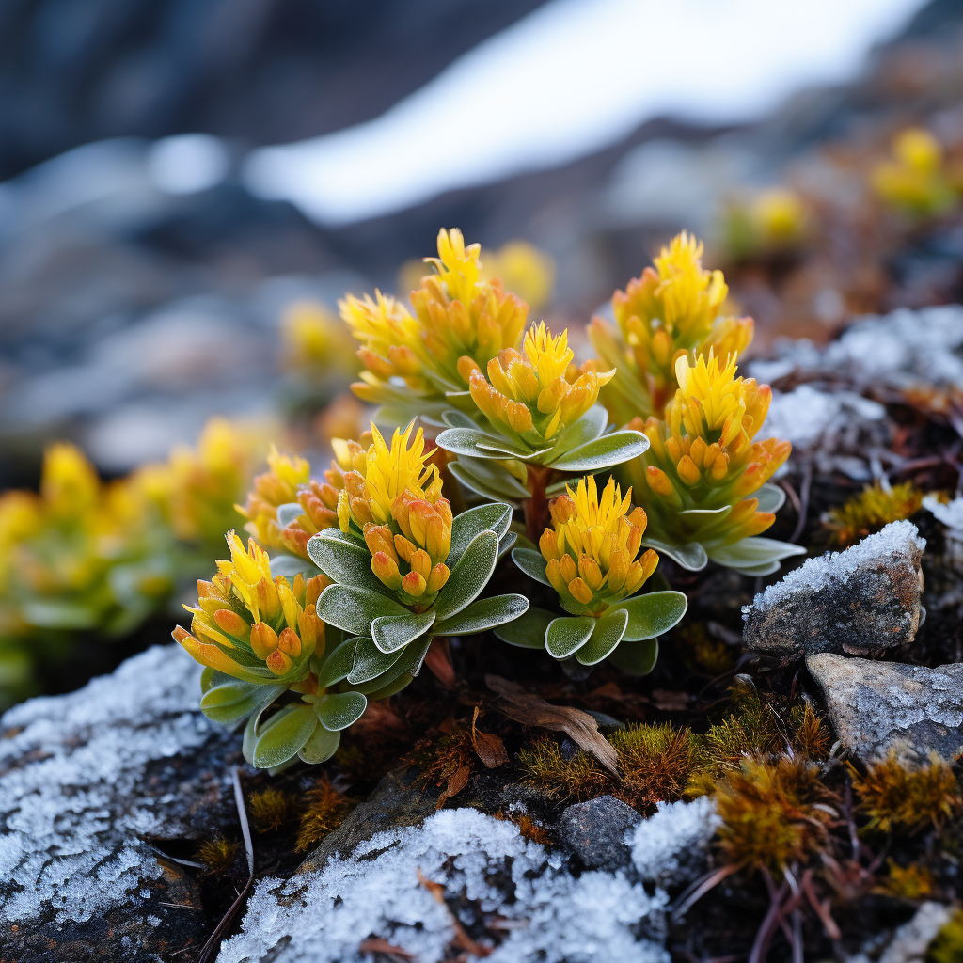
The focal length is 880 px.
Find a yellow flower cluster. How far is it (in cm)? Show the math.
Pixel: (707, 455)
Edge pixels: (695, 540), (730, 355)
Span in pixels = √((730 - 695)² + (540 - 355)²) = 188 px
Real span ≈ 4.1 cm
Depth = focal length × real span / span in pixels = 880 × 4.1 / 188 = 19.2 cm
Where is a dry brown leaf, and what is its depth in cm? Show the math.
Pixel: (553, 719)
Edge pixels: (484, 680), (616, 756)
Span in pixels = √((616 - 484)² + (756 - 680)²) = 152 px
Real span ≈ 3.4 cm
Depth = focal length × real span / span in pixels = 880 × 3.4 / 152 = 19.7 cm
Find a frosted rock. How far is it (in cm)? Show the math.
Pixel: (844, 600)
Edge pixels: (745, 640), (920, 569)
Span in pixels = √((920 - 745)² + (640 - 569)²) = 189 px
Real span ≈ 4.2 cm
Depth = focal length × real span / span in pixels = 880 × 4.2 / 189 = 19.6 cm
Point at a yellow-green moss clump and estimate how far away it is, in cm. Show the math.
Pixel: (872, 513)
Edge pixels: (829, 531), (920, 490)
Span in pixels = √((920 - 829)² + (531 - 490)²) = 100 px
Real span ≈ 2.6 cm
Depth = focal length × real span / span in pixels = 880 × 2.6 / 100 = 22.9 cm
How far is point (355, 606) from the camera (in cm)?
18.1
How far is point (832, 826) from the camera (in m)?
0.164
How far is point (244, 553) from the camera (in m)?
0.178
